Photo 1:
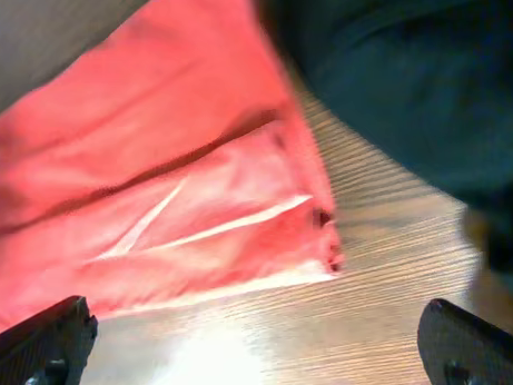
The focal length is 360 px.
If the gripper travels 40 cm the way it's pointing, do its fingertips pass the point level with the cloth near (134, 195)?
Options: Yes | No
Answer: Yes
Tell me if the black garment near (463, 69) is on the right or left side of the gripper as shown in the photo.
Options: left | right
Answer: right
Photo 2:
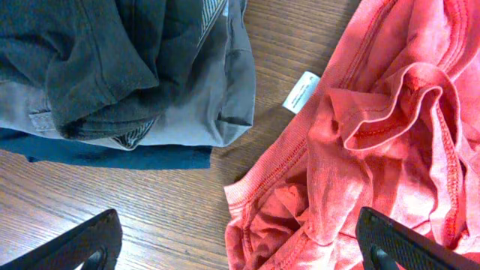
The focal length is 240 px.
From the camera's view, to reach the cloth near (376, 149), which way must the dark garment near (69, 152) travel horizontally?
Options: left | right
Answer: right
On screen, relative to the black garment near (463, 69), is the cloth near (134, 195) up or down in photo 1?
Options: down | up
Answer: down
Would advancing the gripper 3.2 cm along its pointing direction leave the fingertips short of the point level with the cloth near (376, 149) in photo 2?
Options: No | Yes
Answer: Yes
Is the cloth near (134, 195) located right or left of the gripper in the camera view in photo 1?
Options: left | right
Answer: left
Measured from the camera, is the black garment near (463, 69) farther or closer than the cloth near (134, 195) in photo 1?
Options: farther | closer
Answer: closer
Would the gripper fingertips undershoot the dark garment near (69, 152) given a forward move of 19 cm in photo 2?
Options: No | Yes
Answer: No
